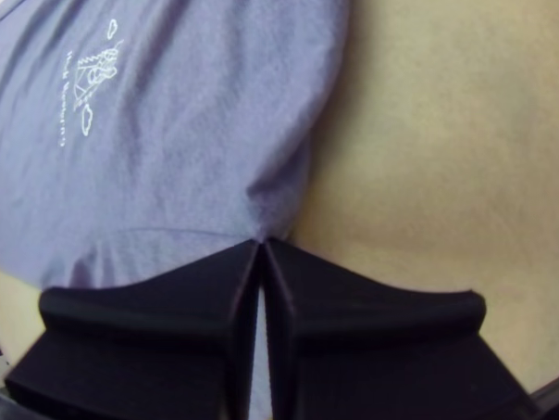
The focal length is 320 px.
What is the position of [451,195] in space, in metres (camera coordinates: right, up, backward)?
(0.064, 0.004, -0.107)

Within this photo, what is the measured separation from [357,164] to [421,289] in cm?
5.6

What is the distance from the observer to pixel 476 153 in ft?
0.335

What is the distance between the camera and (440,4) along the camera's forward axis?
10.0 centimetres

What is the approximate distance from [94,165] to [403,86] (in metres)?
0.185

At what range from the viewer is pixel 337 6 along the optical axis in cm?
10.9

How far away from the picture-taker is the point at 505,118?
96 millimetres

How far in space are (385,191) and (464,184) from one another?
0.031m

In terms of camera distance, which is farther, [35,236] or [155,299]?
[35,236]

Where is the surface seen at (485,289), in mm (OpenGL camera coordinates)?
(80, -34, -103)

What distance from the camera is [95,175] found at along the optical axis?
181mm

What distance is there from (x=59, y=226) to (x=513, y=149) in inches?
11.16

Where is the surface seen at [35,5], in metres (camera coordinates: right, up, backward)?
(-0.303, 0.240, -0.242)

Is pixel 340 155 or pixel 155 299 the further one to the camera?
pixel 340 155

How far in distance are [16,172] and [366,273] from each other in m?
0.334

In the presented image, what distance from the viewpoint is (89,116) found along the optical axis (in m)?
0.183

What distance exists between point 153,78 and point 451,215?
16.3cm

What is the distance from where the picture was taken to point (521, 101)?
0.301ft

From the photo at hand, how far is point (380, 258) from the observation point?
0.391 feet

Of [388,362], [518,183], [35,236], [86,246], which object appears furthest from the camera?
[35,236]

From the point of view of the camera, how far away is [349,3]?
0.111m

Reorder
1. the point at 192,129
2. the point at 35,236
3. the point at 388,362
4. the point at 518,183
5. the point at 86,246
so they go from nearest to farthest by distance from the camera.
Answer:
the point at 388,362 < the point at 518,183 < the point at 192,129 < the point at 86,246 < the point at 35,236

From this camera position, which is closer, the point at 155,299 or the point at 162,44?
the point at 155,299
